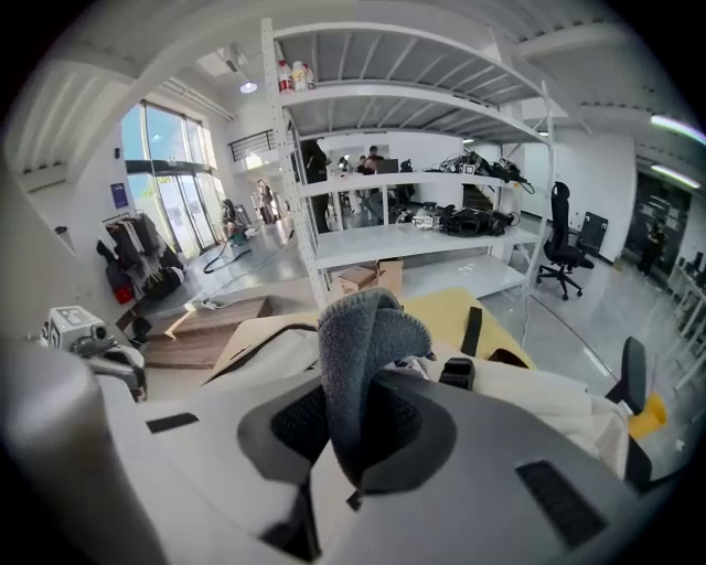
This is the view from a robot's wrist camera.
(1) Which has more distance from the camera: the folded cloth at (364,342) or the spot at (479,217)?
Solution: the spot at (479,217)
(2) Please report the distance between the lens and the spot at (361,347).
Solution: 7.4 cm
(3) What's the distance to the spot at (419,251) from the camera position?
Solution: 91.9 cm
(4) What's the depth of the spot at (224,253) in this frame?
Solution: 315.2 cm
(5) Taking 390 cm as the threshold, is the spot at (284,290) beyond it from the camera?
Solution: nope
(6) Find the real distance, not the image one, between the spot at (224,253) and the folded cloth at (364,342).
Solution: 425.8 cm
